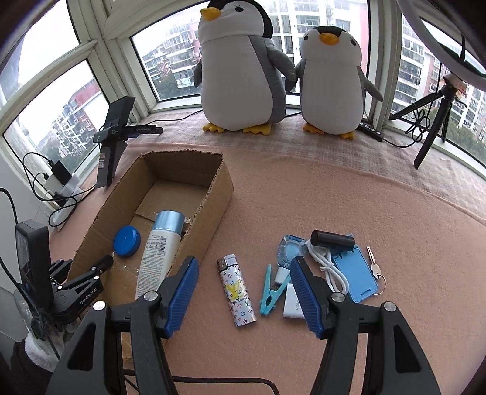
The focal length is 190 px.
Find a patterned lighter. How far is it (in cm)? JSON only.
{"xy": [237, 295], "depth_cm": 18.3}
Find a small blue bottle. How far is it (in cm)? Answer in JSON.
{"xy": [289, 252], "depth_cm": 19.4}
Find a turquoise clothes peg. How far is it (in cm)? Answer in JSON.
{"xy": [272, 289], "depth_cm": 18.3}
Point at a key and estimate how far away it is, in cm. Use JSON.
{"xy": [374, 267], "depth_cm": 17.1}
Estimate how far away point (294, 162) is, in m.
0.284
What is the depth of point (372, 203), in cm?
22.0
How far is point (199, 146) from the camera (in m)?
0.352
